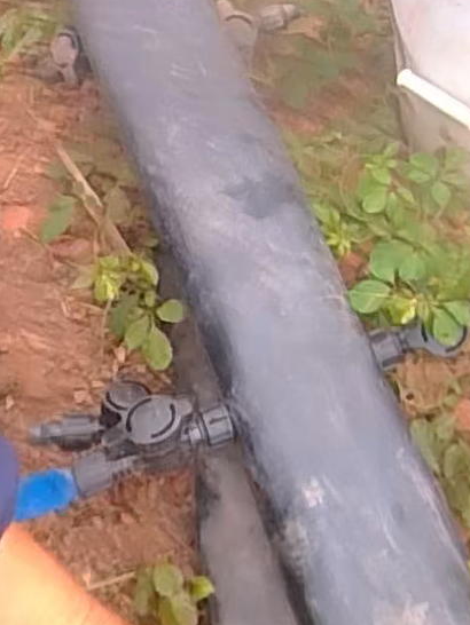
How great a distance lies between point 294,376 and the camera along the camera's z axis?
1.406 ft

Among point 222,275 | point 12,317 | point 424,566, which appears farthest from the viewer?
point 12,317

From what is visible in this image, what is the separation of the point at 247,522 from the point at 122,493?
0.10m

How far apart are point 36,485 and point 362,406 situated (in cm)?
17.6

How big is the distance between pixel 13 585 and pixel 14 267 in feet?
1.00

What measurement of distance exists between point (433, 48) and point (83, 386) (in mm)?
344

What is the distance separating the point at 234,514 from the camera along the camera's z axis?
0.47 meters

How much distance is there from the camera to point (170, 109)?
48.4 centimetres

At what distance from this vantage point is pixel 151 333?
481mm

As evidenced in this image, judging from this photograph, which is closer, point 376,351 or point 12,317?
point 376,351

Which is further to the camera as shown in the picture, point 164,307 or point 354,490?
point 164,307

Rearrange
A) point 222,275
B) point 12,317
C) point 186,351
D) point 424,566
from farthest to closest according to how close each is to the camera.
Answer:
point 12,317 > point 186,351 > point 222,275 > point 424,566

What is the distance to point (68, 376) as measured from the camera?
1.796ft

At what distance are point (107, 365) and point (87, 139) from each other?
0.697 ft

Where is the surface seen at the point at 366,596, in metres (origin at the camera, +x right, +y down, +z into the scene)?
(0.067, 0.142, 0.398)

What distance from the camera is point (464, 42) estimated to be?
0.49 metres

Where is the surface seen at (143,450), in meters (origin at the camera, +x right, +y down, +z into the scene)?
(-0.046, 0.070, 0.412)

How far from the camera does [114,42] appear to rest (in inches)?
19.99

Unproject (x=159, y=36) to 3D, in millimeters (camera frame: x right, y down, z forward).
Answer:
(-52, -191, 509)

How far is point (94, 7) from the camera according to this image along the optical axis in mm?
517

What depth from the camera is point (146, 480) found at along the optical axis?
1.708 ft

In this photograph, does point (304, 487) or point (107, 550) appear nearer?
point (304, 487)

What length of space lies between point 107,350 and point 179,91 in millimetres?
190
